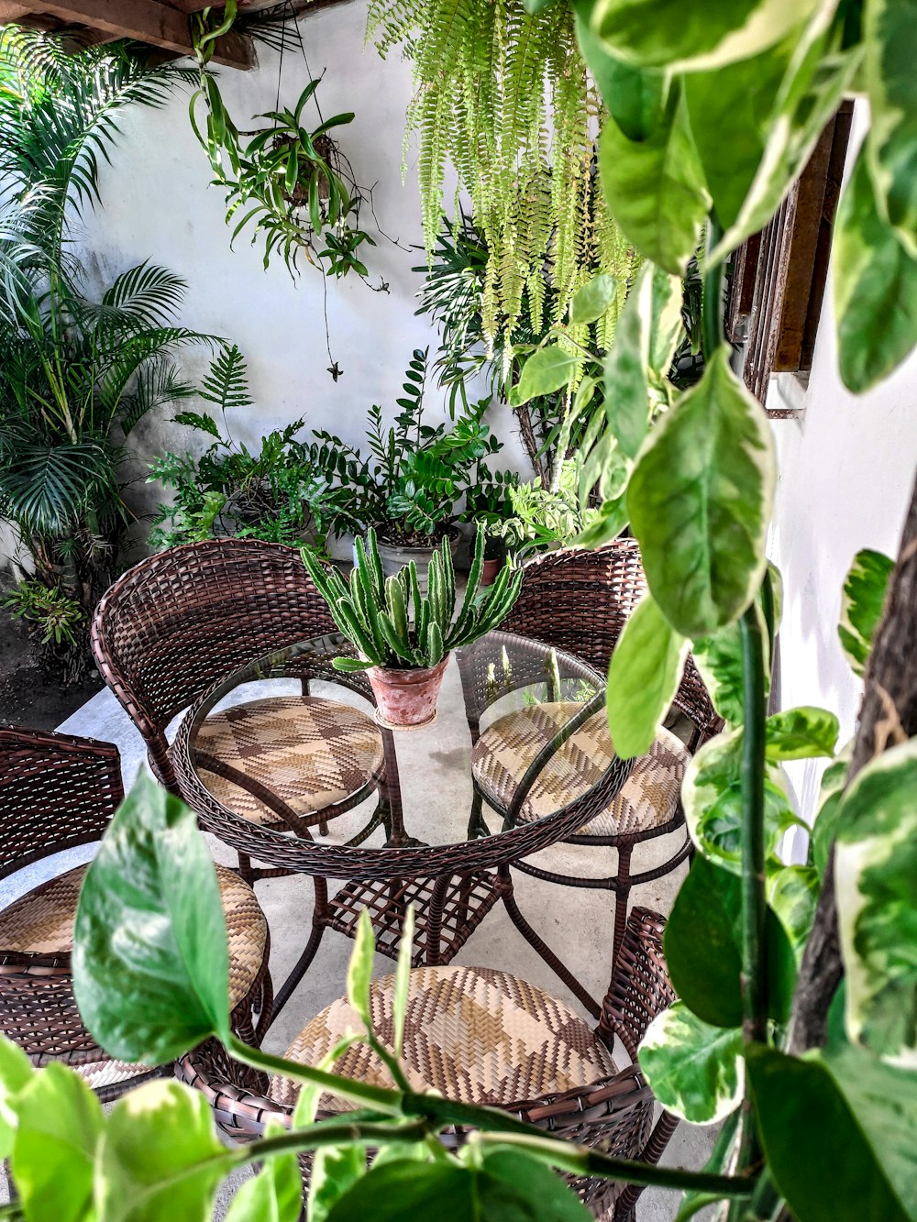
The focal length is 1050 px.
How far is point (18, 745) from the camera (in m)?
1.499
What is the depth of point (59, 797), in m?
1.571
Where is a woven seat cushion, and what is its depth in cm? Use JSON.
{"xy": [461, 1040], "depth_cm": 127.5}
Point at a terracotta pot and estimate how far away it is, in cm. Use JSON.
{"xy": [407, 693], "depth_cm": 153.6}
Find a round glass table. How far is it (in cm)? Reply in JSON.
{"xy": [400, 786], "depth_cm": 169.8}
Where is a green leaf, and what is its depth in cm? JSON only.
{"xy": [706, 502], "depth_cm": 51.2}
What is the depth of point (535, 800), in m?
1.568
